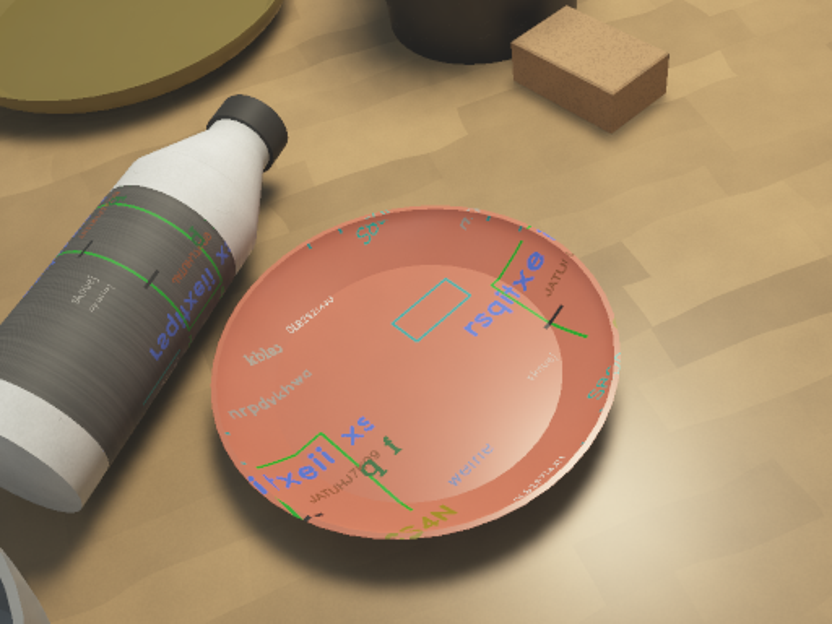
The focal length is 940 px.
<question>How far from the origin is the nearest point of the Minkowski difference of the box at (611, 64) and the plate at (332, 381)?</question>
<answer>7.3 cm</answer>
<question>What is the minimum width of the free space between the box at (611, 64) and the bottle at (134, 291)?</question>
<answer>10.6 cm</answer>
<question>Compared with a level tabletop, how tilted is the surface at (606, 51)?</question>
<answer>0 degrees</answer>
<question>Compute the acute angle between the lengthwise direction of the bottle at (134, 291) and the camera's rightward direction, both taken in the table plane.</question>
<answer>68 degrees</answer>
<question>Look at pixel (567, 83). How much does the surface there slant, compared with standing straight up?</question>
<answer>0 degrees</answer>
